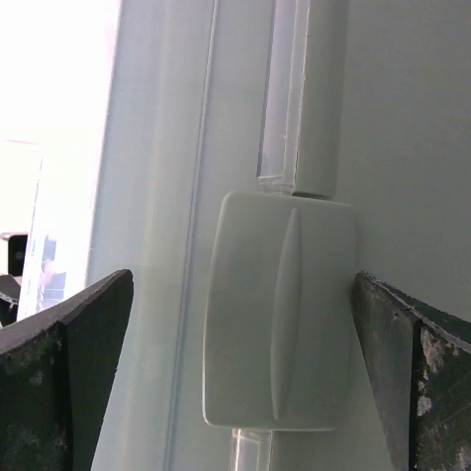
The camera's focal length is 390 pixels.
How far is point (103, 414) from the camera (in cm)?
12.1
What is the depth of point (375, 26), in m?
0.181
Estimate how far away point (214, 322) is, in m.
0.145
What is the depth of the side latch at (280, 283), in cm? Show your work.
Actual span ≈ 8.7 cm
Edges: (273, 428), (285, 196)
Span in pixels = sqrt((285 - 273)^2 + (428 - 196)^2) = 232 px
Distance from the camera = focal length * actual span / span in pixels = 390 * 8.7 / 232 = 14.6 cm
